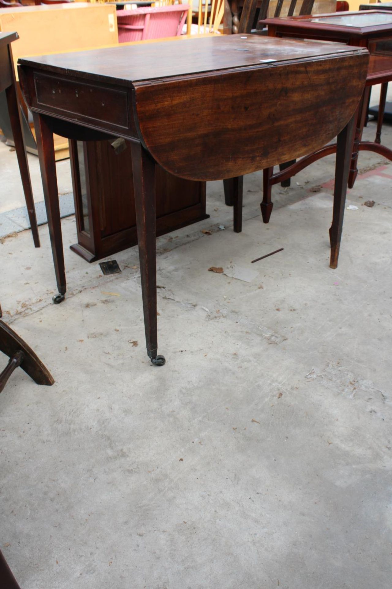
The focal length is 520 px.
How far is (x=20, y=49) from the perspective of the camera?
3.52m

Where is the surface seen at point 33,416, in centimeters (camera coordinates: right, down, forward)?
(-47, 35, 151)

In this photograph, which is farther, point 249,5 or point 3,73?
point 249,5

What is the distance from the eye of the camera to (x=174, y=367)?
67.0 inches

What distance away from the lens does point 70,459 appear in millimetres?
1365

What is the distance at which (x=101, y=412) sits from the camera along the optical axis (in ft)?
4.97

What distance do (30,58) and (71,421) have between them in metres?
1.11

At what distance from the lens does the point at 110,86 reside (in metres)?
1.35

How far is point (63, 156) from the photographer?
374 centimetres

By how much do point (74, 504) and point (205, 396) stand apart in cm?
50

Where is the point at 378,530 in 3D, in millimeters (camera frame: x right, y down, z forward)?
(413, 534, 1187)

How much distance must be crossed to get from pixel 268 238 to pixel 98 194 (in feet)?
2.81

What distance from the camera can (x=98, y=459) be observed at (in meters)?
1.37

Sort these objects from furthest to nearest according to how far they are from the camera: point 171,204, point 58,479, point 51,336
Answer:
point 171,204, point 51,336, point 58,479

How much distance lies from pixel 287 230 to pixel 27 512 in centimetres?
184

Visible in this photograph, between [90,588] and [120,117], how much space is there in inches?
43.4

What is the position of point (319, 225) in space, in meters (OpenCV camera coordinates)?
(0.63, -0.35, 2.68)

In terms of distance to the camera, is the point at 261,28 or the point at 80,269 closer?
the point at 80,269

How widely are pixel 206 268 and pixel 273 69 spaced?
0.93 m

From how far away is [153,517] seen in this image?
122 cm

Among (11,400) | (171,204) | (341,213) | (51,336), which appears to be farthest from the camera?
(171,204)

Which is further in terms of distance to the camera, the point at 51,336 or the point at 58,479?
the point at 51,336

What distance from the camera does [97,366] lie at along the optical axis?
66.9 inches
